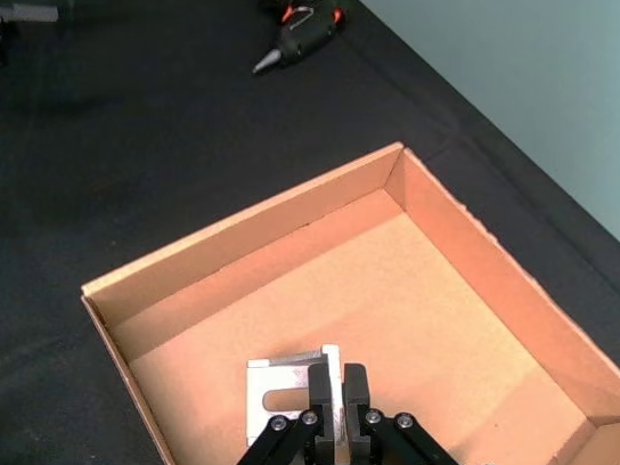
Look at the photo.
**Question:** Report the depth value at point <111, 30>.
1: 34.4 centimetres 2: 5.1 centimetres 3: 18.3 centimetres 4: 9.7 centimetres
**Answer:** 1

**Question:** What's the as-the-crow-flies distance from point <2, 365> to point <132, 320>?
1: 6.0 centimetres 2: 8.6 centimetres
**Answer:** 1

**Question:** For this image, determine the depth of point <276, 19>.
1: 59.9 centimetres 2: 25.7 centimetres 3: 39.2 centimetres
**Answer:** 3

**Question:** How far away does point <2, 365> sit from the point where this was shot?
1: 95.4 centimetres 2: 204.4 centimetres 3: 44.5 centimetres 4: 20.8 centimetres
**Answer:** 4

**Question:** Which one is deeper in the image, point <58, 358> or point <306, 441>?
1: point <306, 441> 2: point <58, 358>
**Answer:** 2

